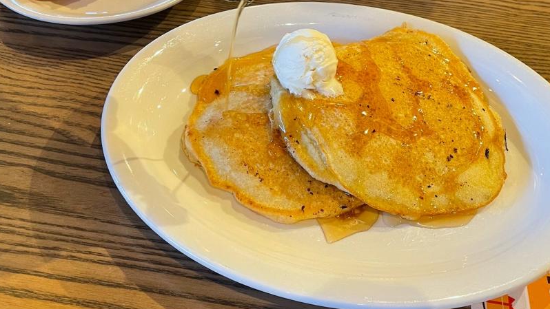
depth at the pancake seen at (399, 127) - 37cm
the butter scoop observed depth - 36cm
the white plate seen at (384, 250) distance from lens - 35cm
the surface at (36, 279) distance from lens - 32cm
